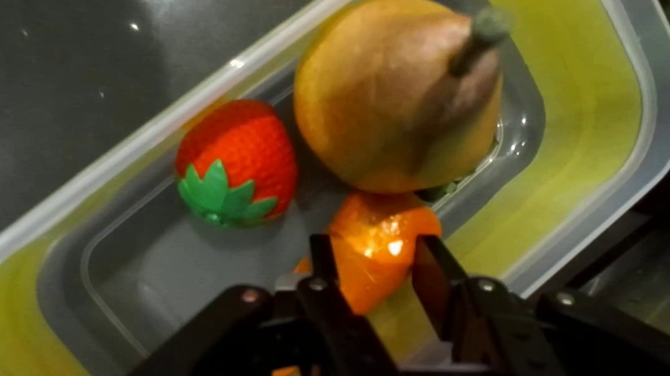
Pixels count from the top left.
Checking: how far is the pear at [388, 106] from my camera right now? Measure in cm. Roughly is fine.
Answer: Its depth is about 13 centimeters.
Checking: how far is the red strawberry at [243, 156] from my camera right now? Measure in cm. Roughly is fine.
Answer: Its depth is about 15 centimeters.
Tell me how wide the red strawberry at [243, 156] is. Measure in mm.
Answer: The red strawberry at [243, 156]: about 42 millimeters.
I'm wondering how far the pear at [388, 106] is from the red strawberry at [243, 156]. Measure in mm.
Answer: Approximately 49 millimeters.
